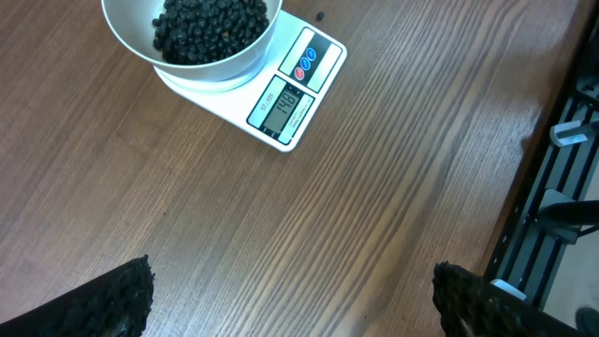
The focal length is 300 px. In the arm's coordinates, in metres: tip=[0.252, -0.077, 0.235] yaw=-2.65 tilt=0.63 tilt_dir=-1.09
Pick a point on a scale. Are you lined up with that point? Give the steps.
Scale: pixel (290, 98)
Where the gripper would land, going straight down: (298, 237)
Error right in the picture ≈ -0.010 m
Error up in the picture ≈ 0.157 m
Picture right, in the arm's axes = (cos(yaw), sin(yaw)) = (cos(-2.65), sin(-2.65)) = (-0.882, -0.472)
Picture up, in the arm's axes = (-sin(yaw), cos(yaw)) = (0.472, -0.882)
Move = error right × picture right + error up × picture up = -0.010 × (-0.882, -0.472) + 0.157 × (0.472, -0.882) = (0.083, -0.134) m
Target = tip + move = (0.252, -0.077) + (0.083, -0.134) = (0.335, -0.211) m
Length of the move = √(0.083² + (-0.134)²) = 0.158 m
Lined up (within 0.02 m)? 0.158 ≥ 0.02, so no
